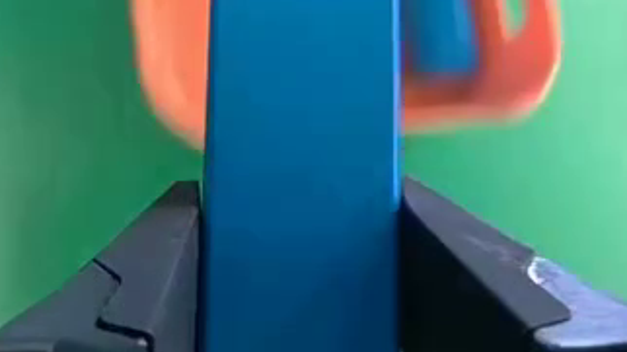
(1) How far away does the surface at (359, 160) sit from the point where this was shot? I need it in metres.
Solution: 0.093 m
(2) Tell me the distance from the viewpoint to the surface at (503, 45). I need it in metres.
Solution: 0.257 m
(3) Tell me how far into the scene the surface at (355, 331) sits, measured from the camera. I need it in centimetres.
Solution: 9.2 cm
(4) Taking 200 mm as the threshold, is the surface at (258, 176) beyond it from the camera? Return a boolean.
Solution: False
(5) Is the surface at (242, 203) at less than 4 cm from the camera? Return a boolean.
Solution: False
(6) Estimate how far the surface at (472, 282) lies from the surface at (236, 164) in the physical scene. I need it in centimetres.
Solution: 3.5 cm
